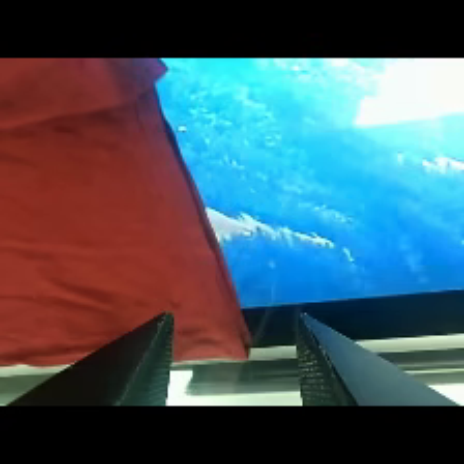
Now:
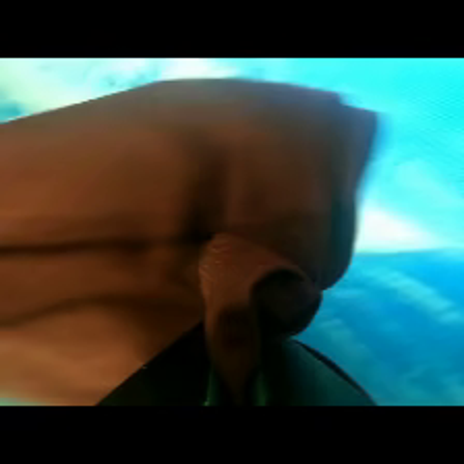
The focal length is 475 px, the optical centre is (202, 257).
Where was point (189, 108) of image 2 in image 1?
out of view
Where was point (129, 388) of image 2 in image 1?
on the gripper
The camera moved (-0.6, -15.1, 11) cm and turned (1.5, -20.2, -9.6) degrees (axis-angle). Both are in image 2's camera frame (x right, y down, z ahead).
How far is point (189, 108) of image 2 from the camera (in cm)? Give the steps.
Same point in image 1: out of view, so can't triangulate
Depth by eye ≈ 19.1 cm
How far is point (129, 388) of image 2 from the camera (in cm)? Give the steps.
Same point in image 1: it moves with the camera, so can't triangulate
Depth by eye ≈ 10.7 cm
